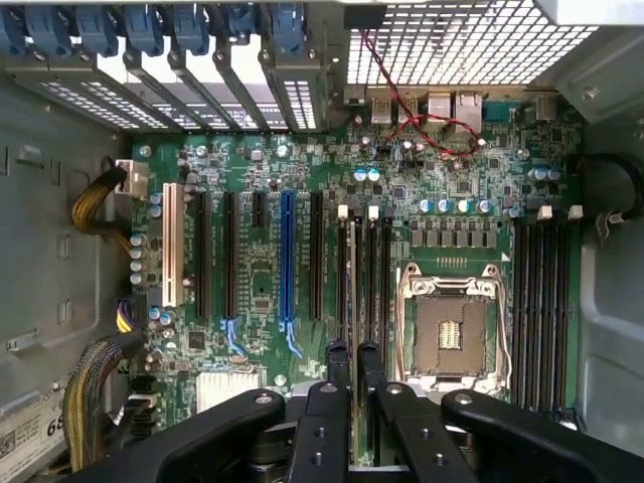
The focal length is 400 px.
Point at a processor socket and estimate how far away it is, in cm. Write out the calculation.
Location: (451, 336)
Edge pixels: (395, 326), (505, 329)
Size in pixels = sqrt((505 - 395)^2 + (329 - 326)^2) = 110 px
Actual size: about 7.8 cm
Depth = focal length * actual size / size in pixels = 400 * 7.8 / 110 = 28.4 cm
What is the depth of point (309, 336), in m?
0.285
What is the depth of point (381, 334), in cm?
28.1
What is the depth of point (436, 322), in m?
0.280
